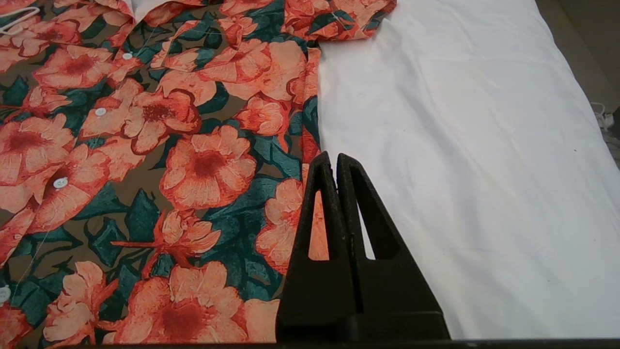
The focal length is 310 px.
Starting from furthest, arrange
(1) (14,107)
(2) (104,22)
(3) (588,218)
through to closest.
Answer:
1. (2) (104,22)
2. (1) (14,107)
3. (3) (588,218)

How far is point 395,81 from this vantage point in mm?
371

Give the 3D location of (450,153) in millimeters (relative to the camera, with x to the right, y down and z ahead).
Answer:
(139, -22, 310)

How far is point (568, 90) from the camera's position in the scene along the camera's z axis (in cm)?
36.5

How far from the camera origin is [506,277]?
24.8 centimetres

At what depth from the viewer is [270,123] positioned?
35.5 centimetres

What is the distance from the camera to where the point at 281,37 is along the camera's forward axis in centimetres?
41.8

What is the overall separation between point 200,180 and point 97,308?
139 mm

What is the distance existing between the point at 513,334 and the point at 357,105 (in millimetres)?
256

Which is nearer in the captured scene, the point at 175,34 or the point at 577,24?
the point at 175,34

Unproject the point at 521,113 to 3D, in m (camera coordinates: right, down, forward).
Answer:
(0.231, -0.069, 0.339)

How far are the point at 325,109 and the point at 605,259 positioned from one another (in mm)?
288

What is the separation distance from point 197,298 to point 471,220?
24.5cm

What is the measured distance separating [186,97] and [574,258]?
42.7cm

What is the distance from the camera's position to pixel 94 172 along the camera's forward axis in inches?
12.91

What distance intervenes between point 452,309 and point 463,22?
37.4cm

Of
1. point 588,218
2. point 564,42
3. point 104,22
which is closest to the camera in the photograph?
point 588,218

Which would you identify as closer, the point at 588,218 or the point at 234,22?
the point at 588,218

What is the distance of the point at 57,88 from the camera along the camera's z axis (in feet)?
1.322

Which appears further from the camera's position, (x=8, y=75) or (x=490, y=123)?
(x=8, y=75)

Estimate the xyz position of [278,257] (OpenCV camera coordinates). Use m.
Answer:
(-0.028, 0.070, 0.266)

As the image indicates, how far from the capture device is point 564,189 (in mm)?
289

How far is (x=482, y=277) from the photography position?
0.818 feet
